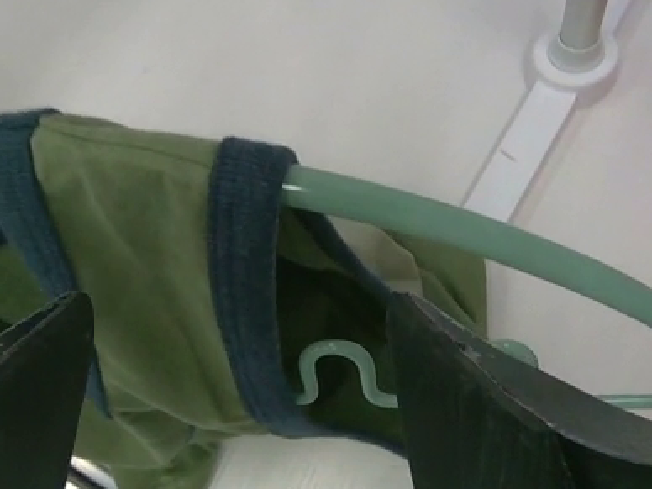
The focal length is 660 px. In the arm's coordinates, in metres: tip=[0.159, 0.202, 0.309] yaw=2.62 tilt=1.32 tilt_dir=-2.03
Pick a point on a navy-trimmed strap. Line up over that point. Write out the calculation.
Navy-trimmed strap: at (7, 177)
Going straight down, the gripper lands at: (254, 323)
Gap right in the picture ≈ -0.052 m
Gap up in the picture ≈ 0.029 m
Picture right, in the arm's axes = (cos(yaw), sin(yaw)) = (cos(2.62), sin(2.62)) = (-0.867, 0.498)
Picture up, in the arm's axes = (-sin(yaw), cos(yaw)) = (-0.498, -0.867)
Move = gap right · picture right + gap up · picture up = -0.052 · (-0.867, 0.498) + 0.029 · (-0.498, -0.867) = (0.031, -0.051) m
Target = tip + move = (0.159, 0.202) + (0.031, -0.051) = (0.190, 0.151) m
Length of the move = √(0.031² + (-0.051)²) = 0.060 m
Lined up already (within 0.02 m)? 0.060 ≥ 0.02, so no
